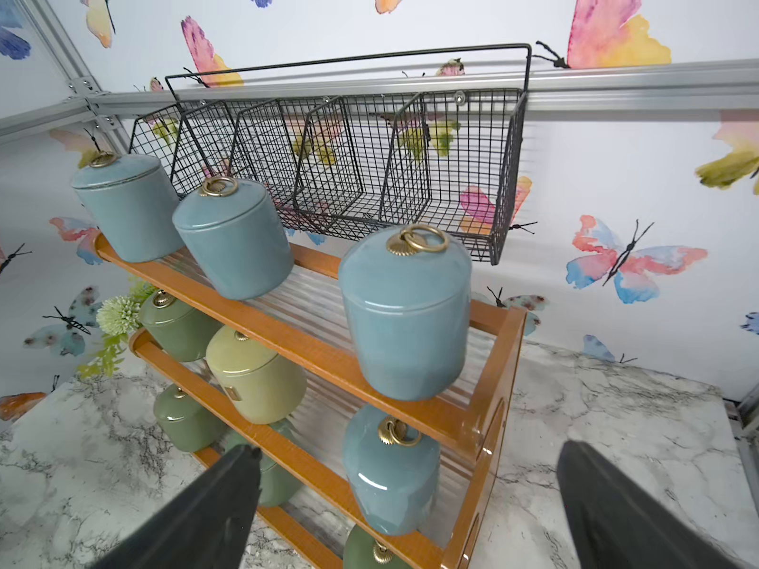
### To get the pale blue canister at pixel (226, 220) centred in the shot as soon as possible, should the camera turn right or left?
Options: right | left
left

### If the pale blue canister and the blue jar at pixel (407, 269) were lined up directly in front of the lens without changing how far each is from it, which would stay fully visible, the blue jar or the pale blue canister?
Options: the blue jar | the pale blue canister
the blue jar

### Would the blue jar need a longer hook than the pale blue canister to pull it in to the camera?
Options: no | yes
no

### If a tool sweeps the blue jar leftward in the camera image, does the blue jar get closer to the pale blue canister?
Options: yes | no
yes

